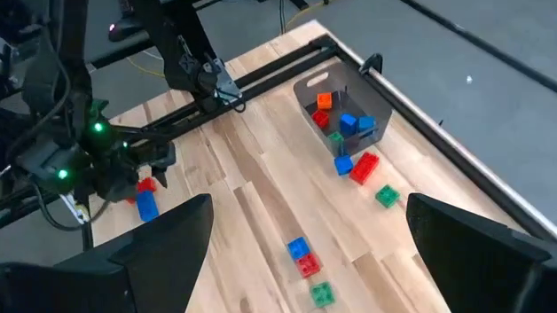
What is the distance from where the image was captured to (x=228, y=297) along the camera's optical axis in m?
0.51

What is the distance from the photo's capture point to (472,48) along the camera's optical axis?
71.44 inches

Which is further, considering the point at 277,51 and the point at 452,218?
the point at 277,51

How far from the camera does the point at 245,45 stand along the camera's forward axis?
7.355 ft

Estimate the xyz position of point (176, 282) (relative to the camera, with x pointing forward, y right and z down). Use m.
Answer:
(0.080, -0.028, 0.035)

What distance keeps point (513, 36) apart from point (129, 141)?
2.29 m

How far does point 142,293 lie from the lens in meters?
0.07

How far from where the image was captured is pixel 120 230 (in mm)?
626

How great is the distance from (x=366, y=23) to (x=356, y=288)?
6.990 ft

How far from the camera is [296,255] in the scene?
0.51m

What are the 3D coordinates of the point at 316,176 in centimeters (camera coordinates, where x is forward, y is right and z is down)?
(60.2, 7.9, 4.3)

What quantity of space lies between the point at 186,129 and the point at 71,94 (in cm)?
34.4

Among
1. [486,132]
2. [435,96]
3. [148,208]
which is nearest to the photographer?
[148,208]

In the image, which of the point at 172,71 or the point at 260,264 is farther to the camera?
the point at 172,71

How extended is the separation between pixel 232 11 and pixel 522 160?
7.852ft

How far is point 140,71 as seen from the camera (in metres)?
2.35

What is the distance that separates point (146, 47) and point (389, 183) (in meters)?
0.87

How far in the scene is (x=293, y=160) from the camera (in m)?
0.64

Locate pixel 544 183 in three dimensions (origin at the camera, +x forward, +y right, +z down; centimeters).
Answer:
(129.7, 123.7, 12.8)

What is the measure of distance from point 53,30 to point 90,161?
0.19m

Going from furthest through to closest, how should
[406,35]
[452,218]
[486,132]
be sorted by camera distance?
[406,35] > [486,132] > [452,218]

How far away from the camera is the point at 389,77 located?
1.82 metres

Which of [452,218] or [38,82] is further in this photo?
[38,82]
